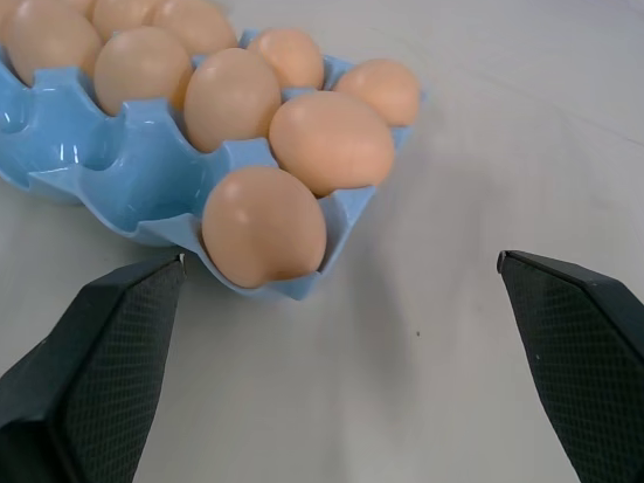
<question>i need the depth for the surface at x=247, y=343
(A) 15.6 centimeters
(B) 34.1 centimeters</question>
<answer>(A)</answer>
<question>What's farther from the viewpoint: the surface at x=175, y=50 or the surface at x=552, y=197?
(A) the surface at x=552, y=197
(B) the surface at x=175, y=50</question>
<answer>(A)</answer>
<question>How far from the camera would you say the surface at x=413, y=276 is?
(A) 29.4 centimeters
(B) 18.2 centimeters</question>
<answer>(B)</answer>
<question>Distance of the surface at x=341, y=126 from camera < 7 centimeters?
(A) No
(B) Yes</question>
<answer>(A)</answer>
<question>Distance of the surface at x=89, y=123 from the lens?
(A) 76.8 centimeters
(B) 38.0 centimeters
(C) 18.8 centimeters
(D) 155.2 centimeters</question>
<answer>(C)</answer>
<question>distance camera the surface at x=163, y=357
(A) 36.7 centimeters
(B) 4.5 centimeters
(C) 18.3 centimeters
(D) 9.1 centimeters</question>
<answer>(D)</answer>
